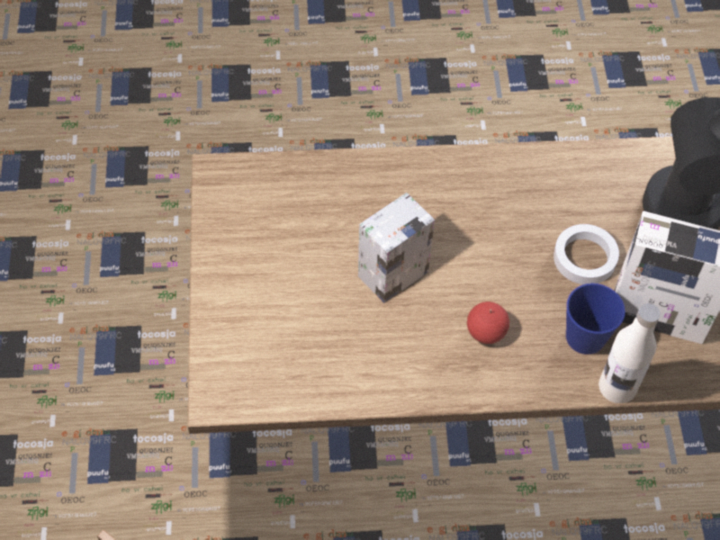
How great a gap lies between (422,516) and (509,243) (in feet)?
2.365

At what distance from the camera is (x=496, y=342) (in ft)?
6.466

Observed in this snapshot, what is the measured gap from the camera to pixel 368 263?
1.982 meters

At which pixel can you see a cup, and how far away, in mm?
(592, 316), 1999 mm

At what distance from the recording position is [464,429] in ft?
8.691

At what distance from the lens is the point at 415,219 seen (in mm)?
1929

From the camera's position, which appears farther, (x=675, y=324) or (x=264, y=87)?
(x=264, y=87)

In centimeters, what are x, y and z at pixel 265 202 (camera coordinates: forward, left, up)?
(212.9, 16.1, 11.6)

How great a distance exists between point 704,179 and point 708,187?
0.025 m

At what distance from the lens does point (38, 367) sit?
271.0 centimetres

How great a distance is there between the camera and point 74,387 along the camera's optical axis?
268.6 cm

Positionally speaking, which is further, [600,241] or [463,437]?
[463,437]

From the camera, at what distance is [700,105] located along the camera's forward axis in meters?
1.971

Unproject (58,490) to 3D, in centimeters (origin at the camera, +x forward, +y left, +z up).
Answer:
(256.2, 61.9, -45.2)

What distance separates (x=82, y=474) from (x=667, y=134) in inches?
63.49

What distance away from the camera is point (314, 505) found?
2554 millimetres

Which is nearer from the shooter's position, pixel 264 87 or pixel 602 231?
pixel 602 231

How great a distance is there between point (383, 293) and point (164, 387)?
0.855 m
